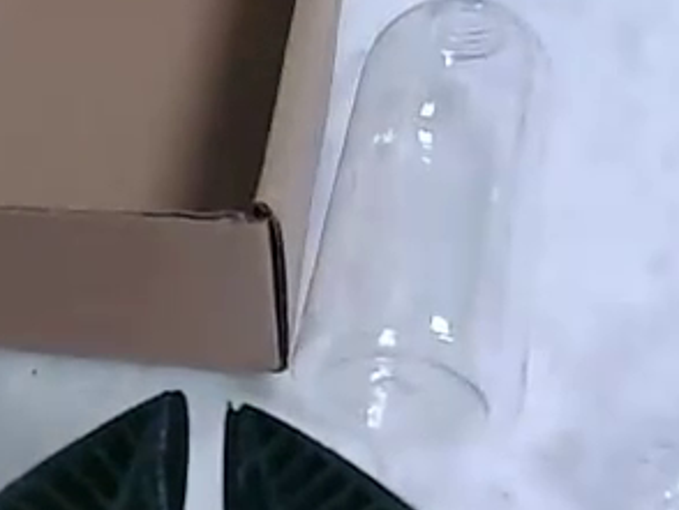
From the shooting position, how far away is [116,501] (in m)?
0.11

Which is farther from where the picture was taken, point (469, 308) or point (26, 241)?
point (469, 308)

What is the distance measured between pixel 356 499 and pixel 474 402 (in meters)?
0.11

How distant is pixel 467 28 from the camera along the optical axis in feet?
0.92

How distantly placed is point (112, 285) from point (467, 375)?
7.8 cm

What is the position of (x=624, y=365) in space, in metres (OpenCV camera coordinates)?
(0.060, 0.023, 0.226)

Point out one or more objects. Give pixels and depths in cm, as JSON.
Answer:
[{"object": "uncapped bottle", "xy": [437, 220], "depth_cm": 24.2}]

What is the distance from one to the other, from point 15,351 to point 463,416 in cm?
9.6

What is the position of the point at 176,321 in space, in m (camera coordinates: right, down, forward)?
(-0.032, 0.013, 0.201)

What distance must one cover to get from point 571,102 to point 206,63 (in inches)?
3.73

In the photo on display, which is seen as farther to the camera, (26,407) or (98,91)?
(98,91)

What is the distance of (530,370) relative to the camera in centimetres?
22.4

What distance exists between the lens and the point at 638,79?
27.7 cm

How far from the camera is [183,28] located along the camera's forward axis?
28.4 centimetres

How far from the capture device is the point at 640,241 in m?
0.25

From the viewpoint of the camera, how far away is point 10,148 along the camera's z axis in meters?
0.26

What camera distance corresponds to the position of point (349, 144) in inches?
9.88
